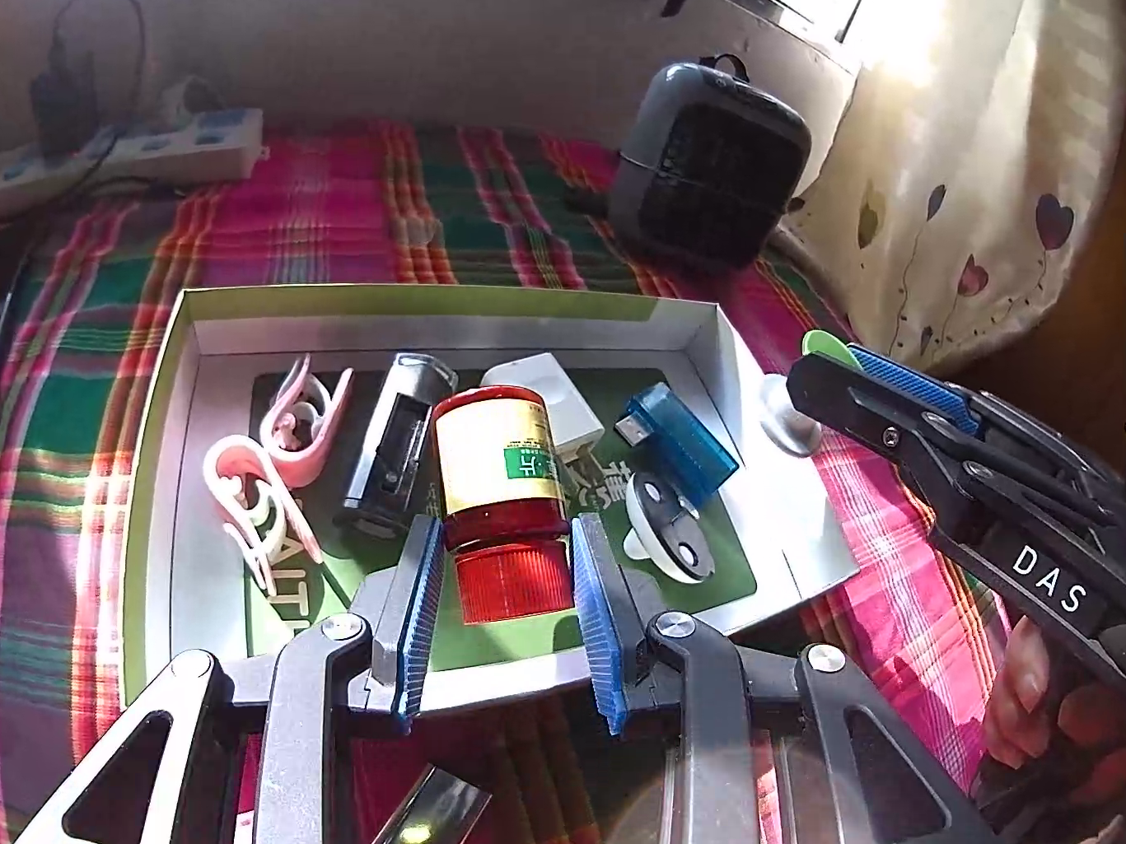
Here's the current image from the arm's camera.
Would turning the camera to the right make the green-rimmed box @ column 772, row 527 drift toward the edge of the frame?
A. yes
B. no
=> B. no
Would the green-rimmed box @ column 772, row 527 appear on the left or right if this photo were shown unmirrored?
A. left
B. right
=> B. right
